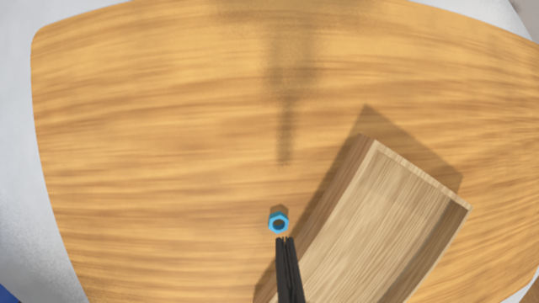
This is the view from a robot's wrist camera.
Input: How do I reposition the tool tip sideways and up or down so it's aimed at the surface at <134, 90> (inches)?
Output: That's 3.7 inches left and 3.3 inches up.
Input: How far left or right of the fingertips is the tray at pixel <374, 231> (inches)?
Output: My estimate is 2.9 inches right.
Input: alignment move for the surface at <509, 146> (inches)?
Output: 9.1 inches right and 1.6 inches up should do it.
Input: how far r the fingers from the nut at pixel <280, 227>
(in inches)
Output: The nut at pixel <280, 227> is 1.8 inches away.
